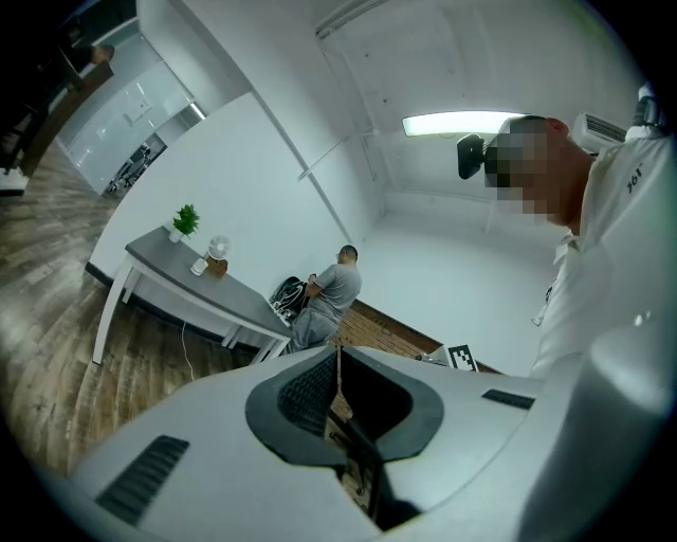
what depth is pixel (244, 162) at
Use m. 1.18 m
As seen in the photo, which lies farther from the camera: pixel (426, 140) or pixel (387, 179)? Pixel (387, 179)
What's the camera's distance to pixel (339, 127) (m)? 1.65 m
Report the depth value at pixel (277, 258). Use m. 1.75 m
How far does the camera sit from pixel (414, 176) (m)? 2.06 m
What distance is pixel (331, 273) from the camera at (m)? 1.36 m
